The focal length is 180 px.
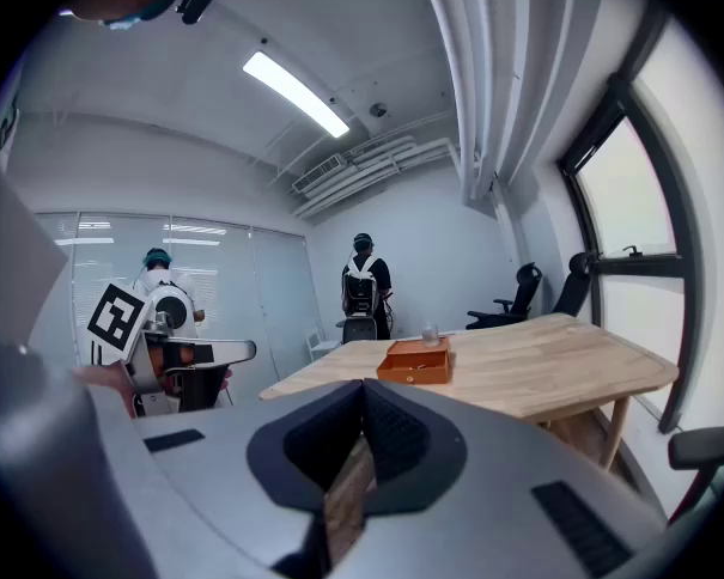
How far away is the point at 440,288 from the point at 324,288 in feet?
6.33

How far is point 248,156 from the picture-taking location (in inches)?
90.96

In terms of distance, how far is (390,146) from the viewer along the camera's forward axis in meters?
2.07

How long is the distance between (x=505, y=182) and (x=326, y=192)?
2450mm

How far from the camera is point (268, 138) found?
1.89 meters

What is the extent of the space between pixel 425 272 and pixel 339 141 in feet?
7.78

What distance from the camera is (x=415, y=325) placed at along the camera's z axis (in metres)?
2.55

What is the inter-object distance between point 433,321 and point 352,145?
2.96 metres

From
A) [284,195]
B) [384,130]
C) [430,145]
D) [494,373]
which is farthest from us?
[284,195]

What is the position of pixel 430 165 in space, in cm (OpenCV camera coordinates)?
(102.1, -186.2, 231.2)

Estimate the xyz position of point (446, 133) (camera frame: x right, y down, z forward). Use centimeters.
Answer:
(117.4, -216.7, 190.6)

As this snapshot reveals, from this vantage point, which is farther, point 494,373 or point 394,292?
point 394,292

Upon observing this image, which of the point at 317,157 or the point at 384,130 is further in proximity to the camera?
the point at 317,157

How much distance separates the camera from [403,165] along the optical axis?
219.5 cm

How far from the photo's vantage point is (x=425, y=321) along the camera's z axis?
8.174ft

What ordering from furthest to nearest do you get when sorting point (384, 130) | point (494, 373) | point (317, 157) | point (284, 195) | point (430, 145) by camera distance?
point (284, 195), point (317, 157), point (384, 130), point (430, 145), point (494, 373)

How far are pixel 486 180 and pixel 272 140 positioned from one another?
2749mm

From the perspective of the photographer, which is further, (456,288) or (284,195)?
(284,195)

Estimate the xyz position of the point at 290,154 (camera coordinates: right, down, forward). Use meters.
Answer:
(-1.118, -2.103, 2.332)

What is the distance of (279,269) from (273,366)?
144.7 cm

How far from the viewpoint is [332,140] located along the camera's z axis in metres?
2.25

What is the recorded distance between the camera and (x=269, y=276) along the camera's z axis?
2.51 m

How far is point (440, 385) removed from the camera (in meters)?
0.50
